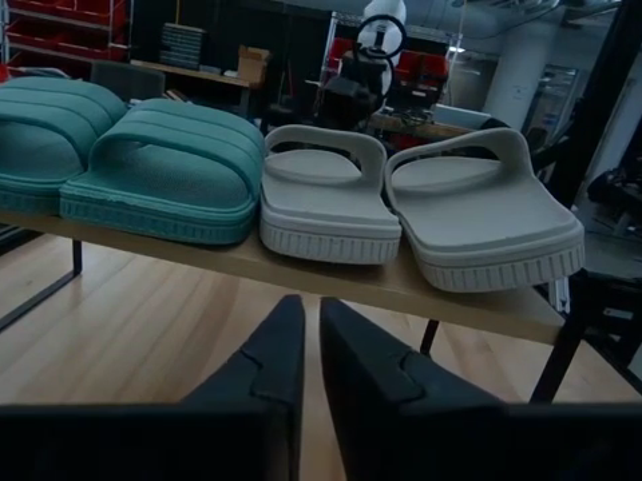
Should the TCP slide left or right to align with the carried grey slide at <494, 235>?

Looks like right.

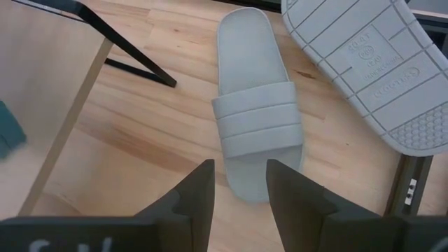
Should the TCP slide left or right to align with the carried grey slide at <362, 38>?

Looks like right.

